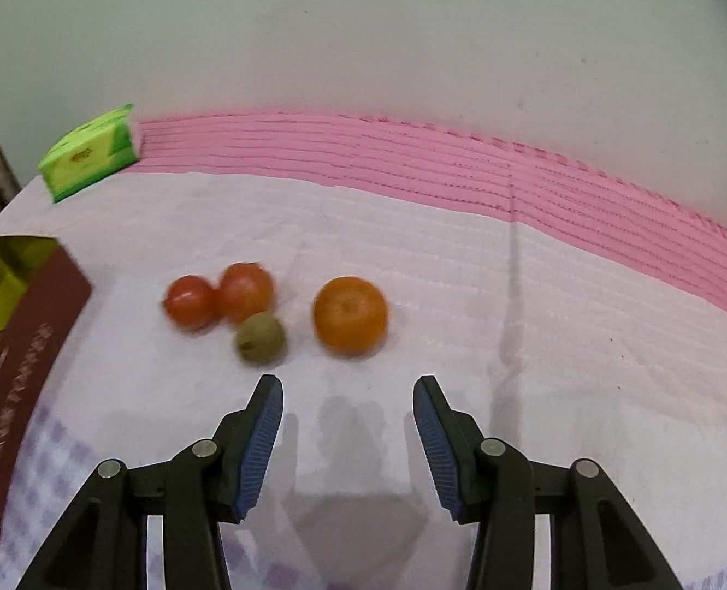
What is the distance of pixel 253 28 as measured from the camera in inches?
11.18

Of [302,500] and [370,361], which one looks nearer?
[302,500]

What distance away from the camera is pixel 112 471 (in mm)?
57

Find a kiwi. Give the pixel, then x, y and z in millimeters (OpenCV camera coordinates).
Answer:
(260,337), at (-49, 20, 154)

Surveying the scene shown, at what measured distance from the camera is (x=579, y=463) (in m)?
0.067

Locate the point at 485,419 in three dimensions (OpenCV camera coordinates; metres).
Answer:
(0.060, 0.060, 0.148)

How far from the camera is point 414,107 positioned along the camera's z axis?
32.8 cm

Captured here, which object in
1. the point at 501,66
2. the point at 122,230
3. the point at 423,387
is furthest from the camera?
the point at 501,66

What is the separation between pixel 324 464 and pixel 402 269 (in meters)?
0.122

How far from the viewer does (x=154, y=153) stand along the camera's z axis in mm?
327

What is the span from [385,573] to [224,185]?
29.7 cm

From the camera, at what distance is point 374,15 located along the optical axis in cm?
25.6

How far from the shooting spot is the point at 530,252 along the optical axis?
0.217 meters

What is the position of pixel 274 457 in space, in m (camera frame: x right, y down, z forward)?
(-0.040, 0.074, 0.136)

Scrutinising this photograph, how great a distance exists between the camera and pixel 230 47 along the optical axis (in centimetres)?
30.6

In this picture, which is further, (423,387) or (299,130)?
(299,130)

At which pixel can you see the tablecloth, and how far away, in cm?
(459, 264), 20.8 cm

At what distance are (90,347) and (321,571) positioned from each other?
7.48 inches

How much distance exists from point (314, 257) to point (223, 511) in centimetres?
16.8

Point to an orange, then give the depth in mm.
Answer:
(350, 314), 154 mm
